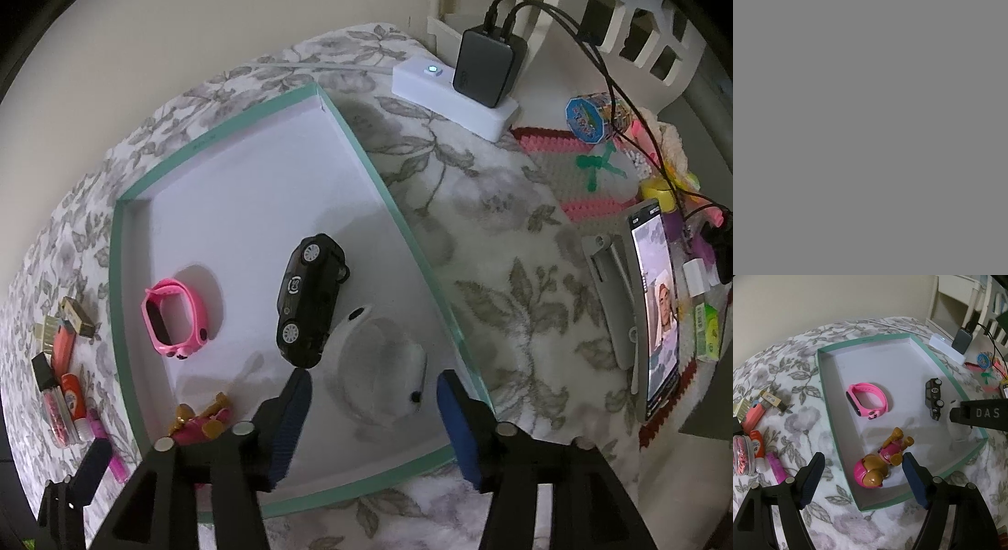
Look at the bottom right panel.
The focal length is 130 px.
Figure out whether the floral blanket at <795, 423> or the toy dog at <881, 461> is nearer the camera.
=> The toy dog is the nearer one.
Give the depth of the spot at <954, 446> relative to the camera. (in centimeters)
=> About 17.1 cm from the camera.
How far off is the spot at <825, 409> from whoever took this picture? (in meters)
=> I'd say 0.199 m.
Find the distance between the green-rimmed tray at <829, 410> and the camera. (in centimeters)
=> 17.7 cm or so.
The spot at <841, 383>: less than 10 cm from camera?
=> No
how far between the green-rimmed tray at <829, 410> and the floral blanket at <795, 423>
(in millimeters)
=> Straight line: 67 mm.
